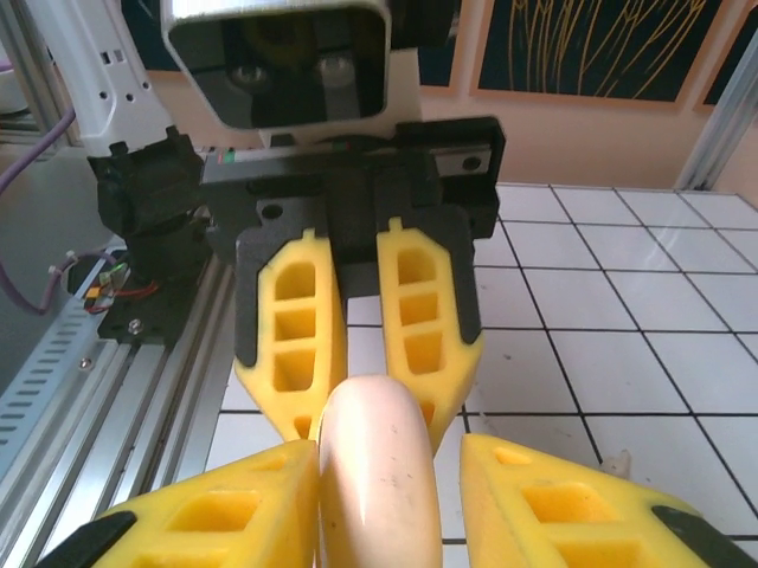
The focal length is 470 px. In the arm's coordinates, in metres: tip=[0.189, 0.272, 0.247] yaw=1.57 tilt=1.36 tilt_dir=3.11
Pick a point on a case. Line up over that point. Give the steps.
Case: at (373, 468)
Going straight down, the gripper lands at: (389, 461)
Gap right in the picture ≈ -0.004 m
Gap up in the picture ≈ -0.006 m
Picture right, in the arm's axes = (cos(yaw), sin(yaw)) = (cos(1.57), sin(1.57)) = (0.001, 1.000)
Picture up, in the arm's axes = (-sin(yaw), cos(yaw)) = (-1.000, 0.001)
Move = gap right × picture right + gap up × picture up = -0.004 × (0.001, 1.000) + (-0.006) × (-1.000, 0.001) = (0.006, -0.004) m
New position = tip + move = (0.189, 0.272) + (0.006, -0.004) = (0.195, 0.268) m
Distance to move = √(0.006² + (-0.004)²) = 0.007 m
Lined up before moving (within 0.02 m)? 0.007 < 0.02, so yes
